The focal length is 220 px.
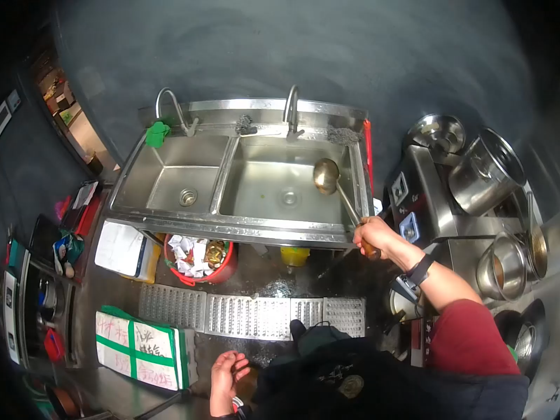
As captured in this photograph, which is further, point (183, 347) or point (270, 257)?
point (270, 257)

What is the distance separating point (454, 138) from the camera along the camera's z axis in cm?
86.2

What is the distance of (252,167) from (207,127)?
31.6 cm

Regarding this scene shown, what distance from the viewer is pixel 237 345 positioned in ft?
3.95

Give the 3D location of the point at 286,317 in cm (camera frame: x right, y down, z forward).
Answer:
(2.9, 70.6, 129.5)

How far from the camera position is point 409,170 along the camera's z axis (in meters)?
0.96

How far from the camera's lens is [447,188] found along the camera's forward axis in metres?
0.79

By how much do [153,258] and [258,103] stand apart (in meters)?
1.28

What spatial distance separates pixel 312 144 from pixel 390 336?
54.76 inches

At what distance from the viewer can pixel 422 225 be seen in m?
0.82

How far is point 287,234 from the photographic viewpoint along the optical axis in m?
0.73

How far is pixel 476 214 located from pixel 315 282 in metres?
1.10

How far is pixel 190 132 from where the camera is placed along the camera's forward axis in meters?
0.93

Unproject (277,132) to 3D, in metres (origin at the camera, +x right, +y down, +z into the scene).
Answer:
(-0.016, -0.375, 1.000)

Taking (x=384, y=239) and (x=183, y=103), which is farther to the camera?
(x=183, y=103)

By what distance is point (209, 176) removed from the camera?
1.17 metres

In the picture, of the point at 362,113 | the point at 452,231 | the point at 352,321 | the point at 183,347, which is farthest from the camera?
the point at 352,321

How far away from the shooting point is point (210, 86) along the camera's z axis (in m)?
0.84

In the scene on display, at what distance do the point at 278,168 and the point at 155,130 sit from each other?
70.3 centimetres

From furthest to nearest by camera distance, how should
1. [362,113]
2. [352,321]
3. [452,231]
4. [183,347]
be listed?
1. [352,321]
2. [183,347]
3. [362,113]
4. [452,231]

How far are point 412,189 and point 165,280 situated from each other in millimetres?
1711

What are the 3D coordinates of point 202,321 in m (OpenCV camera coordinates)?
(-0.548, 0.759, 1.276)

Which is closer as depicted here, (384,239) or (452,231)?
(384,239)
